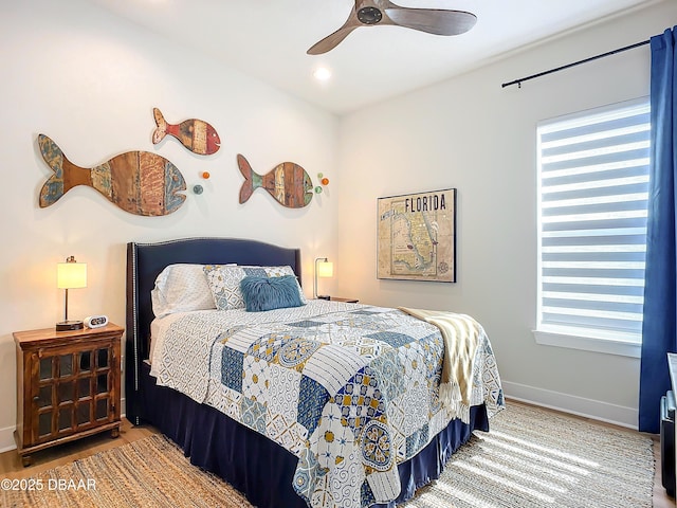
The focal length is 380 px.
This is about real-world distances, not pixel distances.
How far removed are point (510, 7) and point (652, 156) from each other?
1.45 meters

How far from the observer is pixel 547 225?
3.18m

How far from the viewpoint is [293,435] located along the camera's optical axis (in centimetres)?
160

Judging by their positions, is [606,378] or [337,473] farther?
[606,378]

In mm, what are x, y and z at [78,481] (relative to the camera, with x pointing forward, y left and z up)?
(2041, 1411, -1233)

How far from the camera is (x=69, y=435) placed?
7.61 feet

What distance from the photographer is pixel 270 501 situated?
1.72 meters

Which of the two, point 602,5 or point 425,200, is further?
point 425,200

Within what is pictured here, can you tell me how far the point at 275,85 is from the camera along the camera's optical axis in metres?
4.03

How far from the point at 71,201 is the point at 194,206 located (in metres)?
0.92

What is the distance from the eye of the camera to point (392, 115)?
4277 mm

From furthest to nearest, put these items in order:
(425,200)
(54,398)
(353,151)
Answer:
(353,151)
(425,200)
(54,398)

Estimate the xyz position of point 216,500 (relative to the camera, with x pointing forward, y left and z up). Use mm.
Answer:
(1879, 611, -1230)

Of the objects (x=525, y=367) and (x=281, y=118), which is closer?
(x=525, y=367)

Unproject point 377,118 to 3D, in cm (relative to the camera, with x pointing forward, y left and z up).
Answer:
(443, -46, 160)

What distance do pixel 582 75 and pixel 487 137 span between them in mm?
831

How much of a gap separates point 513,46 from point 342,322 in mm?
2809

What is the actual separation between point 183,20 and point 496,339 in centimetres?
376

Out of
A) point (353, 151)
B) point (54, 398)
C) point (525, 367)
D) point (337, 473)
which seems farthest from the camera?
point (353, 151)

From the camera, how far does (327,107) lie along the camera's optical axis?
15.1 feet

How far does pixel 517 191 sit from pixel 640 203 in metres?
0.87

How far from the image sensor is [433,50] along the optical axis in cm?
329

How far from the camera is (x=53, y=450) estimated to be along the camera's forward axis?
2383 mm
